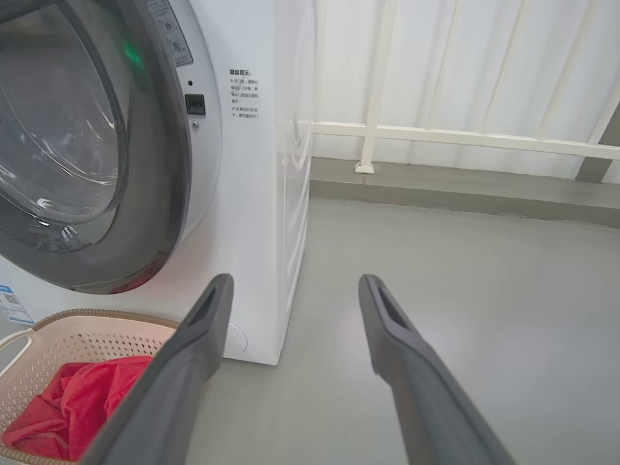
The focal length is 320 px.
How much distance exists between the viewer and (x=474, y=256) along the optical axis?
986mm

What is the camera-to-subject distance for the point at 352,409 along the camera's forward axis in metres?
0.534

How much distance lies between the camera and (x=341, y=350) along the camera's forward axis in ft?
2.124

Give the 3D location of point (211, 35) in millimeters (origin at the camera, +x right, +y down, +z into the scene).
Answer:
(-96, -191, 311)

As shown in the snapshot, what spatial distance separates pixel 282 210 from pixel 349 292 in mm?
432

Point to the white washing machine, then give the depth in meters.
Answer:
(254, 194), 0.391 meters

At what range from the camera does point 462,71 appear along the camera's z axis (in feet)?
3.989

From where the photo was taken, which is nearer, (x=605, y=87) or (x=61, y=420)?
(x=61, y=420)

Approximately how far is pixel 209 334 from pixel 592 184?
5.671ft

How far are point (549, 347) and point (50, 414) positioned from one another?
93.5 centimetres

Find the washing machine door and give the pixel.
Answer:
[144,213]

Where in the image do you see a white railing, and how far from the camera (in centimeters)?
(454, 135), 126.1 centimeters

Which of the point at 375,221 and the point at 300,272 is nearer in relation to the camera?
the point at 300,272

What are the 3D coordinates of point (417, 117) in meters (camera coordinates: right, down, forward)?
(0.412, -0.446, 1.300)

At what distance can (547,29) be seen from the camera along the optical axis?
115.0 centimetres

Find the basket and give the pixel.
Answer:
(2, 342)

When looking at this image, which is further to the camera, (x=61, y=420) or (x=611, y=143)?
(x=611, y=143)

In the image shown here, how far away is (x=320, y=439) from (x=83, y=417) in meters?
0.351

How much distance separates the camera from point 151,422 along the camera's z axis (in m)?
0.056

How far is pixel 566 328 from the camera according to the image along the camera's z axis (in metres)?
0.740

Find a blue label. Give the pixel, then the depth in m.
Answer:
[8,300], 0.570 m

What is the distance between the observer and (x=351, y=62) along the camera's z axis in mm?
1219
